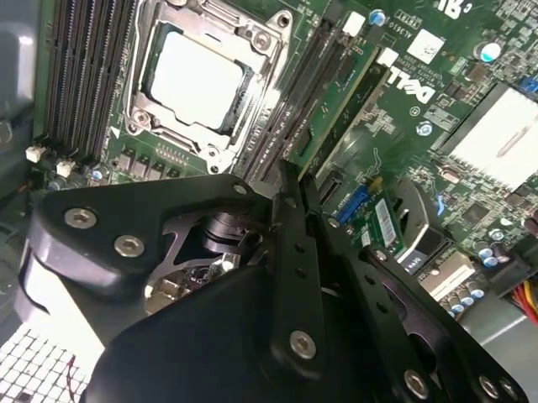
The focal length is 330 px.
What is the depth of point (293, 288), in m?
0.078
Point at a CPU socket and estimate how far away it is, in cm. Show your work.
Location: (208, 62)
Edge pixels: (129, 74), (267, 94)
Span in pixels = sqrt((267 - 129)**2 + (94 - 74)**2) = 139 px
Real span ~ 7.7 cm
Depth = focal length * real span / span in pixels = 330 * 7.7 / 139 = 18.3 cm
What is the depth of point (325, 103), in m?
0.172
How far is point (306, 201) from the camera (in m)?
0.139
